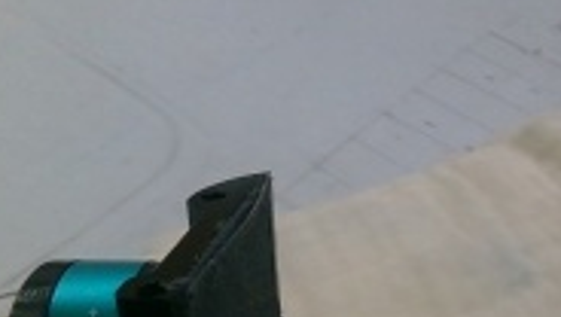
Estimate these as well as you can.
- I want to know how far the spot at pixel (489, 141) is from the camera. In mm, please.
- ~231 millimeters
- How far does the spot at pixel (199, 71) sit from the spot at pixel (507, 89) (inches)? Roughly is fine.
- ~5 inches
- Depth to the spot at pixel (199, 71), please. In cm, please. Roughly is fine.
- ~26 centimeters
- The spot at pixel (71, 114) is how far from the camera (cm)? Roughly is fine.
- ~24 centimeters
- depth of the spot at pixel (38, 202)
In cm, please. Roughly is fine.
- ~21 centimeters
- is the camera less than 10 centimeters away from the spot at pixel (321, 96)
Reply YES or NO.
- NO
